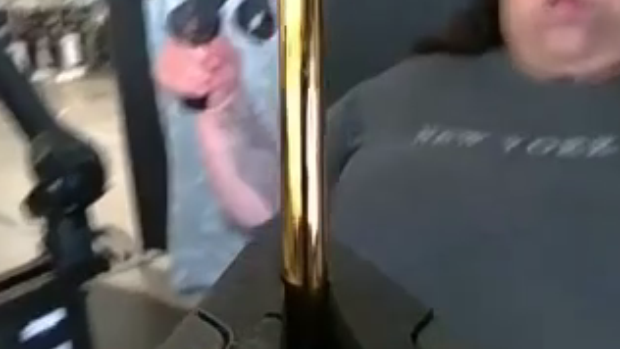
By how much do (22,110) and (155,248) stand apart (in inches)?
83.12

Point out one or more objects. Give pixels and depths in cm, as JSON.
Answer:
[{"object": "person", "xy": [583, 179], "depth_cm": 53.4}]

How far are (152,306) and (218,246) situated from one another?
1.273 feet

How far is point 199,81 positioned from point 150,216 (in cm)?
225.0

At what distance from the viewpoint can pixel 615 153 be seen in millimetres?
533

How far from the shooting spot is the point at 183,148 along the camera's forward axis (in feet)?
7.65

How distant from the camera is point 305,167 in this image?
9.0cm

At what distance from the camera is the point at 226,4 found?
491 millimetres

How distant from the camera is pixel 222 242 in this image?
230.8cm

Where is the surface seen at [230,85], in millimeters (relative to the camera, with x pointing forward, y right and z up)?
(576, -74, 82)

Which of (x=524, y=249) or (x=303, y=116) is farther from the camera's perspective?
(x=524, y=249)

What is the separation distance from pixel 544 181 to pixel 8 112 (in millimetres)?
554

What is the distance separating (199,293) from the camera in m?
2.43

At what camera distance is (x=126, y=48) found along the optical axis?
2.60 metres

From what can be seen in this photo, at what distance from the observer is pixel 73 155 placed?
0.69 meters

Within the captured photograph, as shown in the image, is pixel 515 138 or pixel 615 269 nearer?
pixel 615 269

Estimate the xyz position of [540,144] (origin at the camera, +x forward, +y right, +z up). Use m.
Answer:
(0.564, 0.193, 0.026)

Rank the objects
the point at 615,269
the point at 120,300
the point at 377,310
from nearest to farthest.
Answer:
the point at 377,310
the point at 615,269
the point at 120,300
